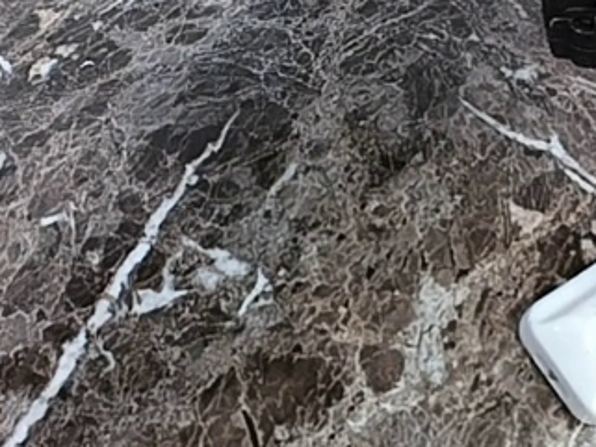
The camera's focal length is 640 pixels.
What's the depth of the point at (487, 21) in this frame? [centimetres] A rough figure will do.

29 cm

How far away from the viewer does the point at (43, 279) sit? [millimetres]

225 mm

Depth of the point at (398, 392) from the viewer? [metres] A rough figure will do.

0.21 m

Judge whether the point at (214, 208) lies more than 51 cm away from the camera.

No

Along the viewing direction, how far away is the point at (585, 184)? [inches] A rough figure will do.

10 in

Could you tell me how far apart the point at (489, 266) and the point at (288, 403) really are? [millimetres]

90 mm

